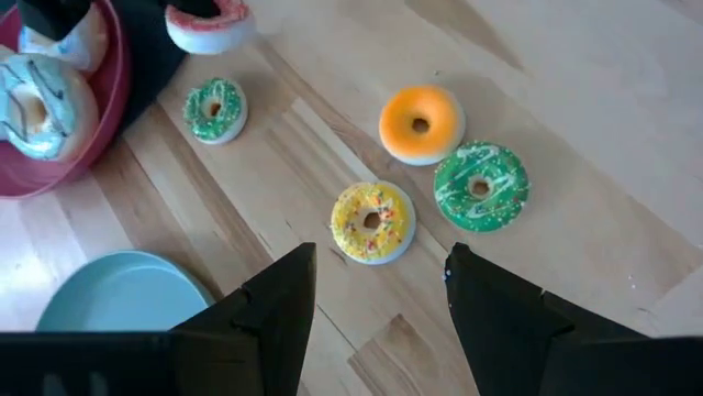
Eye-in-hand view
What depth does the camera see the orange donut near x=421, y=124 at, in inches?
8.3 inches
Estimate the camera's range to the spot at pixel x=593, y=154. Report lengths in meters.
0.188 meters
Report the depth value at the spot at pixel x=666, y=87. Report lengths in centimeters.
18.2 centimeters
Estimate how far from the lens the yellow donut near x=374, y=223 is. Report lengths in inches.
8.4 inches
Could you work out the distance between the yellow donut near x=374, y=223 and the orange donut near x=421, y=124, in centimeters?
6.5 centimeters
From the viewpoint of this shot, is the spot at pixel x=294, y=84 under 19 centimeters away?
no
